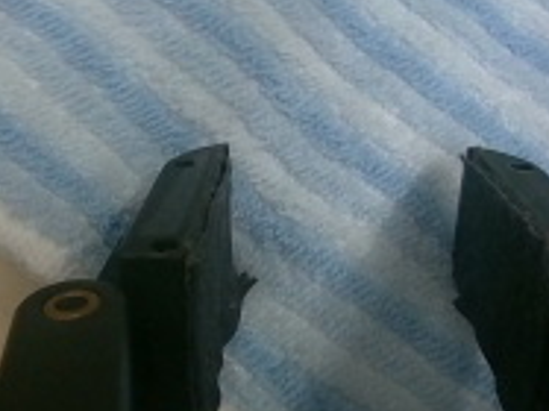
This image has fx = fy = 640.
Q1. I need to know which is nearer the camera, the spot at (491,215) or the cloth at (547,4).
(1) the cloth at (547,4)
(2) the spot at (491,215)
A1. 2

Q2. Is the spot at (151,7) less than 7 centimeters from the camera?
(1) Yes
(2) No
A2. 2

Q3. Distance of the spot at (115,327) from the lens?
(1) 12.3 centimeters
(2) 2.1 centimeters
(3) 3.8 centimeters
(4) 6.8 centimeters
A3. 4

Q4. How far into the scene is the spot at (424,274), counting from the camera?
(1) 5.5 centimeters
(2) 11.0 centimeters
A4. 2

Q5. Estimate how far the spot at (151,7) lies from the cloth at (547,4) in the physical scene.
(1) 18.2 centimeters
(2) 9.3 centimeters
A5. 2

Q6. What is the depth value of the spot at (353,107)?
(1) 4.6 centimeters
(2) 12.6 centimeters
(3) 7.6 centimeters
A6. 2

